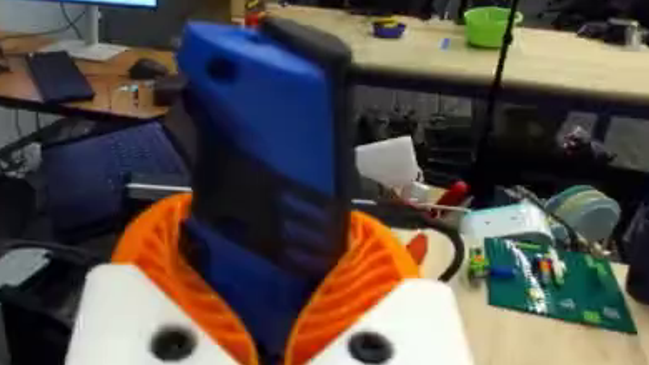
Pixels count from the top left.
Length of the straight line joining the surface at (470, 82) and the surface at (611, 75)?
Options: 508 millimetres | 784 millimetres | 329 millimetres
508 millimetres
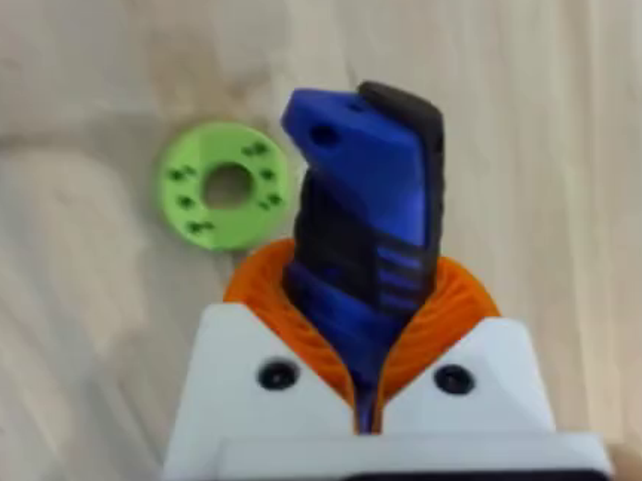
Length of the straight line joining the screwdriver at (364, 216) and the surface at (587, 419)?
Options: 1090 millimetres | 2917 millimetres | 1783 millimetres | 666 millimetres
666 millimetres
